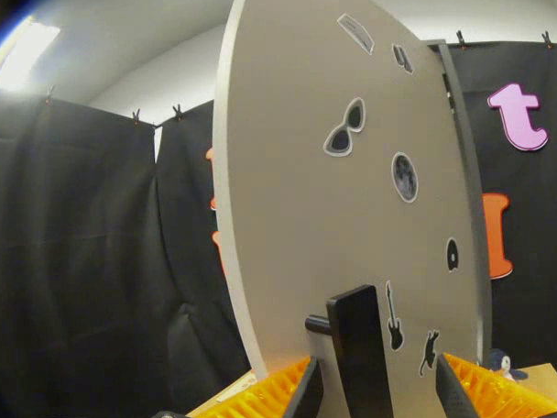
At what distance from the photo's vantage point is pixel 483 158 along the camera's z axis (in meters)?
0.794

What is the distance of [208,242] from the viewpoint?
3.940 feet

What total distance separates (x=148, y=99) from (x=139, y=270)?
1198 mm

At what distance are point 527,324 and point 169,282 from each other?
55.58 inches

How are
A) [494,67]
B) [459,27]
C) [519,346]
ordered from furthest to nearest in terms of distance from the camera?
[459,27] → [494,67] → [519,346]

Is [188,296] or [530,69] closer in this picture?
[530,69]

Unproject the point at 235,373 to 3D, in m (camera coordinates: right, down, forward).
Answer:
(-0.243, 0.784, 1.115)

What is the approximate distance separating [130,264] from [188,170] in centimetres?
51.9

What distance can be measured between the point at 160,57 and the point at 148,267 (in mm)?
1617

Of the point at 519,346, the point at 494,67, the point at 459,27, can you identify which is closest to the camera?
the point at 519,346

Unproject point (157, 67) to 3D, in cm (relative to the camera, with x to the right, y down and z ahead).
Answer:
(-94.0, -110.4, 174.3)

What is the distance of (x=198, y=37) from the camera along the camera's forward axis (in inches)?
63.23

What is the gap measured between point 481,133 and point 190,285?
51.59 inches

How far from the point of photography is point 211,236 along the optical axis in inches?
47.06

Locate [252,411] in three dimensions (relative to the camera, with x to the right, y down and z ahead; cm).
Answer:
(-1.7, 8.3, 8.8)

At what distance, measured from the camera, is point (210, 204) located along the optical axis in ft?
3.956

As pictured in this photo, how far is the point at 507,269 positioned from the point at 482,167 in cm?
39.6

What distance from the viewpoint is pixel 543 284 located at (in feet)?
2.094

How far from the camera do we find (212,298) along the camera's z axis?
118.8 centimetres

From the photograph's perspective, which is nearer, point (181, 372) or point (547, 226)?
point (547, 226)

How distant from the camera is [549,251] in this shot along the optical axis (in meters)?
0.642

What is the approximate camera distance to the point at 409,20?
3.769ft

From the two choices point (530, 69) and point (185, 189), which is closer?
point (530, 69)
